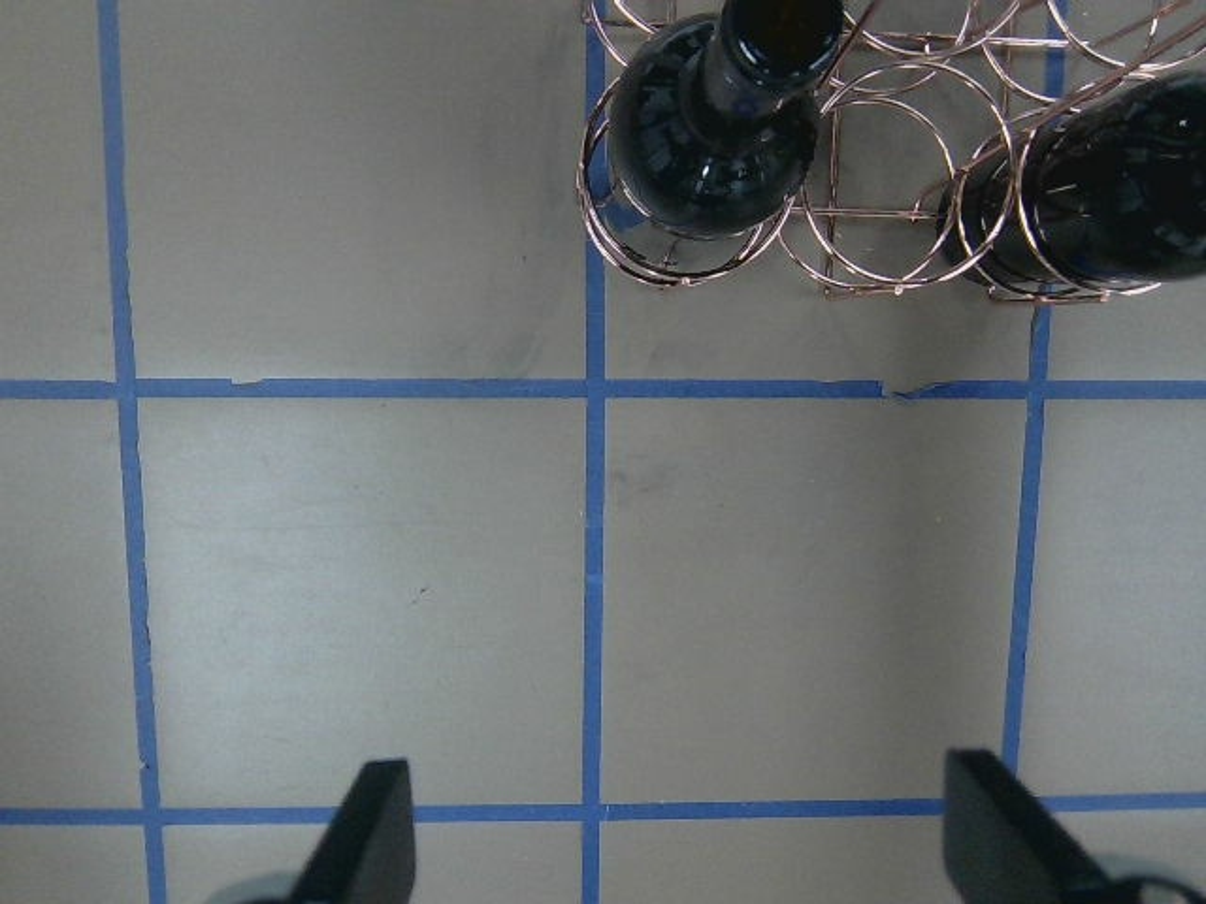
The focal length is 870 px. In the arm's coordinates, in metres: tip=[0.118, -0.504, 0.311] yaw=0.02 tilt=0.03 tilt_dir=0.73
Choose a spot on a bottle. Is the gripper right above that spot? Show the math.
Bottle: pixel (713, 108)
Where the gripper would land: (618, 518)
Offset right in the image ≈ 0.023 m
Offset up in the image ≈ 0.151 m
Image right, in the arm's axes = (cos(yaw), sin(yaw)) = (cos(0.02), sin(0.02)) = (1.000, 0.020)
Image up, in the arm's axes = (-sin(yaw), cos(yaw)) = (-0.020, 1.000)
Move = offset right · image right + offset up · image up = 0.023 · (1.000, 0.020) + 0.151 · (-0.020, 1.000) = (0.020, 0.151) m
Goal = tip + move = (0.118, -0.504) + (0.020, 0.151) = (0.138, -0.353) m
Distance to move = √(0.020² + 0.151²) = 0.152 m
Lined up (within 0.02 m)? 0.152 ≥ 0.02, so no
